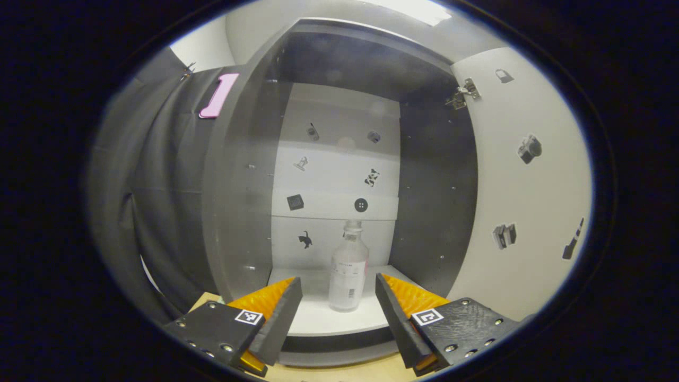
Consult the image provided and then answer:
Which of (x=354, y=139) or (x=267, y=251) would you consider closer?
(x=267, y=251)

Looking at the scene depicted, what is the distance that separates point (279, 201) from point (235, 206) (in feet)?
0.846

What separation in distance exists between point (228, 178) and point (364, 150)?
406 millimetres

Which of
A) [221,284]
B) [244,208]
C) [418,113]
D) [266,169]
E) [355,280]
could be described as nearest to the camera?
[221,284]

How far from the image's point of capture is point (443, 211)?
0.315 m

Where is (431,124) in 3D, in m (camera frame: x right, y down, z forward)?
(0.240, -0.201, 0.353)

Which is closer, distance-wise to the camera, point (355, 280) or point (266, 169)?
point (355, 280)

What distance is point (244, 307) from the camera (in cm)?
7.6

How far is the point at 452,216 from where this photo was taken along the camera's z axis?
0.287m

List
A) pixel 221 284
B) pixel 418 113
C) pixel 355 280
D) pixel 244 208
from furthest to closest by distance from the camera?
pixel 418 113 → pixel 355 280 → pixel 244 208 → pixel 221 284

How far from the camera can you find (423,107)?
1.234 ft

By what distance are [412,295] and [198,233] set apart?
73.4cm

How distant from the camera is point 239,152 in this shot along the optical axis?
0.537 feet

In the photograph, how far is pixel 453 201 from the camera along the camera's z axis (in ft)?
0.949

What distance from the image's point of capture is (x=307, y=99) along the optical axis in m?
0.441

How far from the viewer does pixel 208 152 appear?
4.38 inches

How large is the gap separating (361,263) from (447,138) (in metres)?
0.343

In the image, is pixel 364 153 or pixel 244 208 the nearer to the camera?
pixel 244 208

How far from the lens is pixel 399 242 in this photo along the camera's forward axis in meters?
0.467

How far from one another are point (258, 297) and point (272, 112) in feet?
1.100

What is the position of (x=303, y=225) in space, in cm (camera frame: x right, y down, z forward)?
(-9.4, 9.8, 43.8)

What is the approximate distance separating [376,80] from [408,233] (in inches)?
19.92

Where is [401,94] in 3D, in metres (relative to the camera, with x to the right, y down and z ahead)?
(0.207, -0.366, 0.432)
